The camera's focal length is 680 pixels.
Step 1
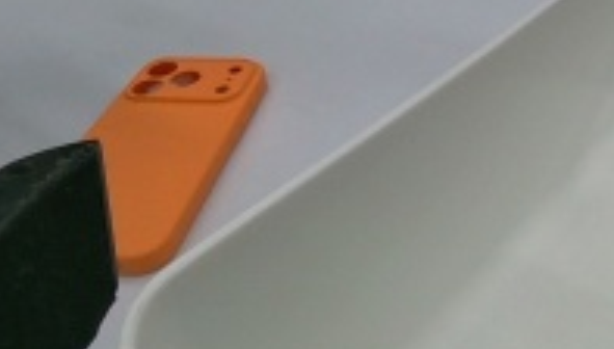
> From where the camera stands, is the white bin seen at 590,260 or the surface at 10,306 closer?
The closer one is the surface at 10,306.
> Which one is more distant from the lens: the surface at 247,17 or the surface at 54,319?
Farther: the surface at 247,17
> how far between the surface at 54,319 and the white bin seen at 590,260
About 0.211 metres, straight-line.
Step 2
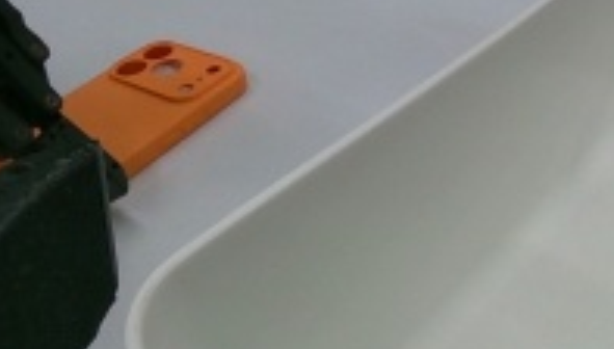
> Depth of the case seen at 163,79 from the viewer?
Around 0.363 metres.
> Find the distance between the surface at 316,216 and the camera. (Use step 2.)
It's about 0.167 metres away.
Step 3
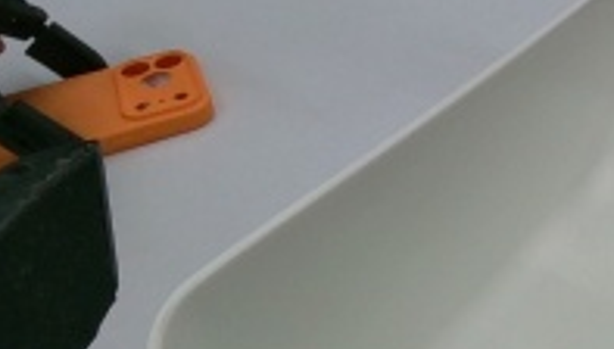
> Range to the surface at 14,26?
The surface at 14,26 sits about 0.382 metres away.
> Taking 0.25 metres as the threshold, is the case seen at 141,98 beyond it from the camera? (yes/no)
yes
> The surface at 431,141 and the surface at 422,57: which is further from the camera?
The farther one is the surface at 422,57.
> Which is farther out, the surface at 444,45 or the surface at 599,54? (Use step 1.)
It's the surface at 444,45.
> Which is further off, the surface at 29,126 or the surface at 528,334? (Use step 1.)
The farther one is the surface at 29,126.
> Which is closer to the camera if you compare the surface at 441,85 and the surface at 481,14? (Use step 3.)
Looks like the surface at 441,85.
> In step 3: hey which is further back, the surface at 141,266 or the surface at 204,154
The surface at 204,154, I'd say.
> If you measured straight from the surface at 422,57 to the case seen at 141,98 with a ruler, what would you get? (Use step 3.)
I get 0.159 metres.
